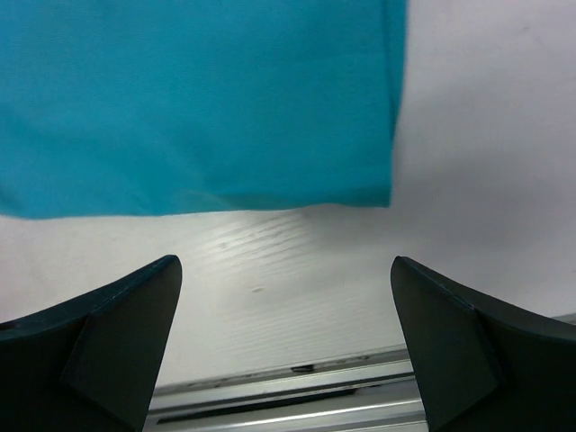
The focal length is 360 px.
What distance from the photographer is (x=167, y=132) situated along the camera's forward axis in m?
0.184

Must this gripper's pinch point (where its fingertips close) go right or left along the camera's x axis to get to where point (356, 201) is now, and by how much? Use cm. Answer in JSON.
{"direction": "right", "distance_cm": 3.9}

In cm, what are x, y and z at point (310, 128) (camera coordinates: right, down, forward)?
(1.2, -4.2, 17.3)

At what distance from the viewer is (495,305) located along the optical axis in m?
0.089

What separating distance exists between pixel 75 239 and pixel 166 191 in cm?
7.5

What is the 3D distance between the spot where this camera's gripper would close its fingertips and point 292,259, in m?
0.052

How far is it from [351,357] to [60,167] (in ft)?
0.666

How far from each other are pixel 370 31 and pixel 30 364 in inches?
6.57

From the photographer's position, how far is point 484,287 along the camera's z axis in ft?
0.615

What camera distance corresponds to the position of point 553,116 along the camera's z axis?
0.157 meters

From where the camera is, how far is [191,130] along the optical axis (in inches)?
7.18

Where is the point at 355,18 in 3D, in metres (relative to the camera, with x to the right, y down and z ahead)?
(0.031, -0.088, 0.157)

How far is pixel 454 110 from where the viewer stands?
0.536ft

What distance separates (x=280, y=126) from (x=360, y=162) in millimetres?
43

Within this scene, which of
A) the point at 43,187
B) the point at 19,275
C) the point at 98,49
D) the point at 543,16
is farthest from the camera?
the point at 19,275

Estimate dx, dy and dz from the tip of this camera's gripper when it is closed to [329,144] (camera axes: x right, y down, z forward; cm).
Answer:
(2.4, -5.3, 2.5)

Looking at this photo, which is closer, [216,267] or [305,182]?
[305,182]

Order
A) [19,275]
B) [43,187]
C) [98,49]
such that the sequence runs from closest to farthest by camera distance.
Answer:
[98,49], [43,187], [19,275]

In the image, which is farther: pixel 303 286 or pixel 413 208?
pixel 303 286

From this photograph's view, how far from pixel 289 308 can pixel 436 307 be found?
11.9 cm

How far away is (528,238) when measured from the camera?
17.6 centimetres

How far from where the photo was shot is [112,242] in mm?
215

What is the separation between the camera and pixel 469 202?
175 millimetres

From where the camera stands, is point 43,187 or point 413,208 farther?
point 43,187

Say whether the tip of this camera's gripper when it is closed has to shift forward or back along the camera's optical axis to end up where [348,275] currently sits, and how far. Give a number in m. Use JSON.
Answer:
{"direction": "forward", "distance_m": 0.049}

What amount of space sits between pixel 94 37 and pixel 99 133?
4.8 centimetres

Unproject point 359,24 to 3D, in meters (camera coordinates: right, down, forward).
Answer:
(0.033, -0.085, 0.157)
